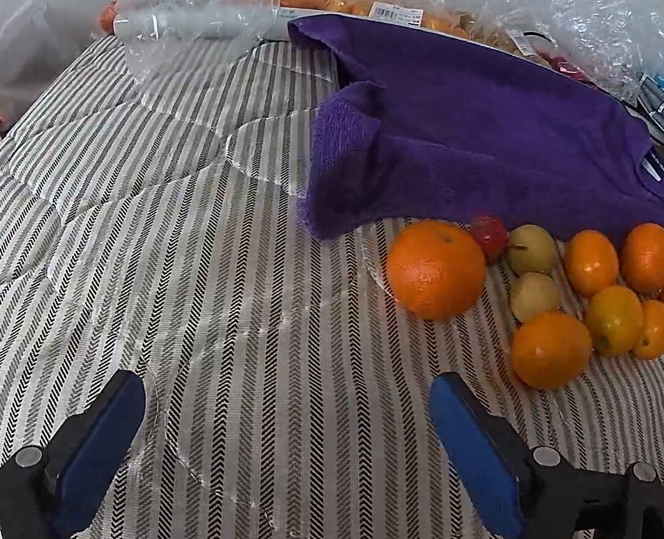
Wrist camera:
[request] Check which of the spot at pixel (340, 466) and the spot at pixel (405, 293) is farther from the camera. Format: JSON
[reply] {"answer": "spot at pixel (405, 293)"}
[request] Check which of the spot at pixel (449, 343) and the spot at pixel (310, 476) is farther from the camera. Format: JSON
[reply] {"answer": "spot at pixel (449, 343)"}
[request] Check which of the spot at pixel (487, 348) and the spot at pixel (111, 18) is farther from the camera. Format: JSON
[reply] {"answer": "spot at pixel (111, 18)"}
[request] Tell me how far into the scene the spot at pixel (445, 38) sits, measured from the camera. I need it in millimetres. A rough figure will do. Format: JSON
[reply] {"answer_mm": 304}
